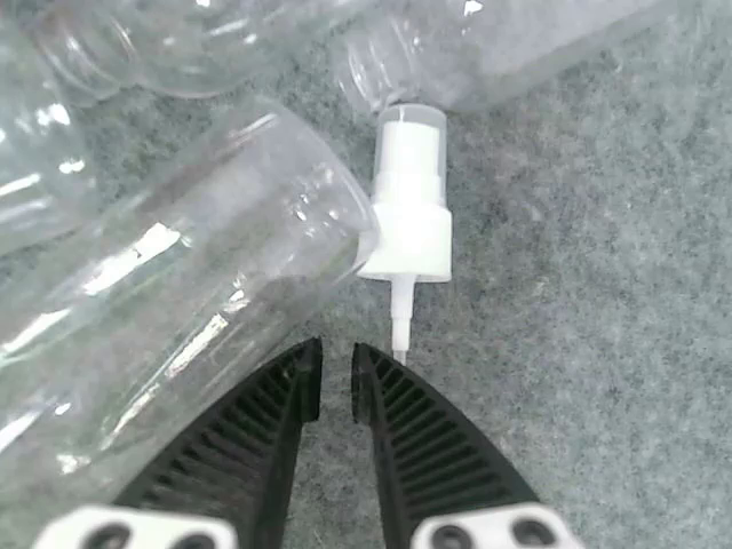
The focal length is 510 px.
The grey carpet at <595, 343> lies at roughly 164 millimetres from the camera.
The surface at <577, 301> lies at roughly 161 millimetres from the camera.
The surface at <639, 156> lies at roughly 166 millimetres from the camera.
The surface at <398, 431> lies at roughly 101 millimetres from the camera.
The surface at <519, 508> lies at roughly 80 millimetres from the camera.
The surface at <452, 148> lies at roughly 150 millimetres from the camera.
